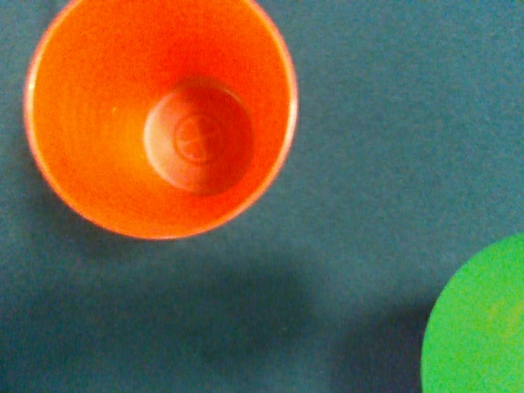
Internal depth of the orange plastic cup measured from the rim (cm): 8.4
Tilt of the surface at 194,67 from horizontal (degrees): 83
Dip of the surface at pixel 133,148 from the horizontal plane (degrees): 82
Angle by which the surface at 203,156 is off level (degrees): 2
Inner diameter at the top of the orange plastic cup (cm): 7.2
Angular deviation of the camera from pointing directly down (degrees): 1
